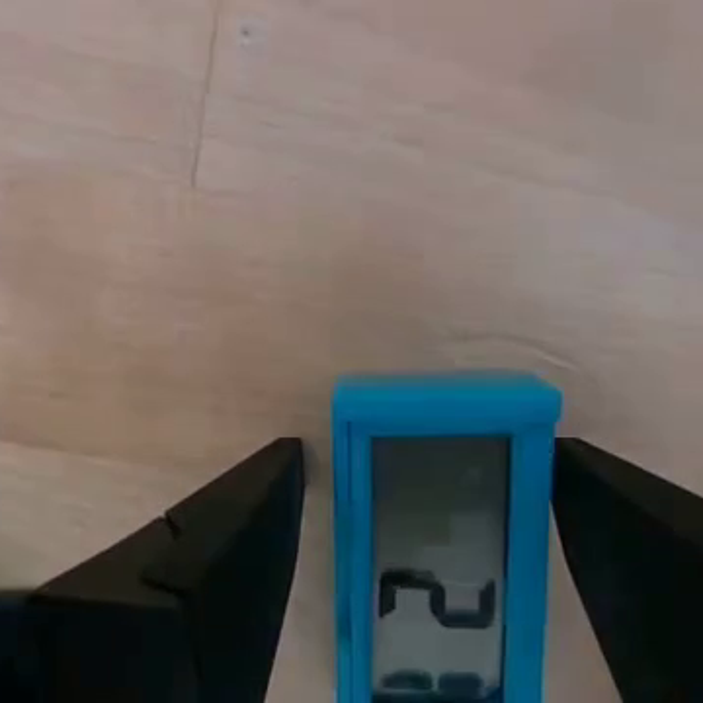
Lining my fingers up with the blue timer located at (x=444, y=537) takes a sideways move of 0.2 centimetres to the right.
